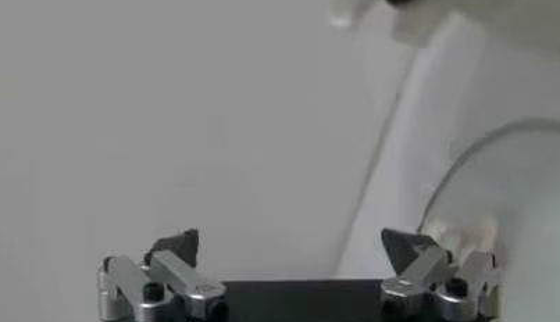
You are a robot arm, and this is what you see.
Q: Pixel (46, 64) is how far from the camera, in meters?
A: 0.654m
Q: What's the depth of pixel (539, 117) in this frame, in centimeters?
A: 39.4cm
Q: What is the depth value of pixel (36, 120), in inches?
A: 26.7in
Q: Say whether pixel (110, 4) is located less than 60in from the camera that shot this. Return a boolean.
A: true
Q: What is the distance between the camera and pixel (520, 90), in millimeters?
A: 431mm
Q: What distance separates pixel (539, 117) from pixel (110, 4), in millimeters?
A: 561mm
